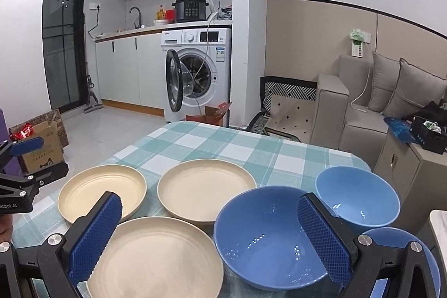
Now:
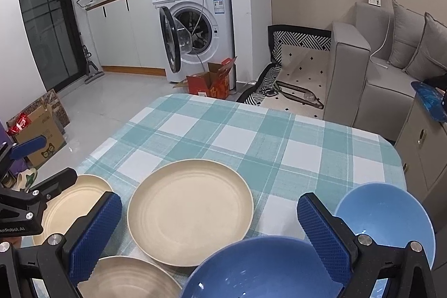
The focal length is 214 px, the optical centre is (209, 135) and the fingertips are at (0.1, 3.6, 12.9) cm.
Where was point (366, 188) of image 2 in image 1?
[338, 169]
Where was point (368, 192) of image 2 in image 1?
[339, 173]
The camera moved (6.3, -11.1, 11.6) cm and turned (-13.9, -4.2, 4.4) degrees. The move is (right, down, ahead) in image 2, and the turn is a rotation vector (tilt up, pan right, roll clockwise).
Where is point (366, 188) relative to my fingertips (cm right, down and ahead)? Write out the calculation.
In image 1: (338, 169)
Lens distortion: too large to triangulate
Depth by eye ≈ 22.4 cm
Right of the camera ≈ 21.2 cm
Down from the camera ≈ 7.2 cm
From the fingertips = (right, down, depth) - fingertips = (21.2, 7.2, 22.4) - (0.1, 3.6, 12.9) = (21.1, 3.6, 9.5) cm
Would the fingertips close on that exact spot? no
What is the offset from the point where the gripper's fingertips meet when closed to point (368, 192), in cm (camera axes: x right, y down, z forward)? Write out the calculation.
In image 1: (339, 173)
Lens distortion: too large to triangulate
Depth by eye ≈ 22.5 cm
Right of the camera ≈ 21.8 cm
Down from the camera ≈ 7.9 cm
From the fingertips = (right, down, depth) - fingertips = (21.8, 7.9, 22.5) - (0.1, 3.6, 12.9) = (21.7, 4.3, 9.6) cm
Would the fingertips close on that exact spot? no
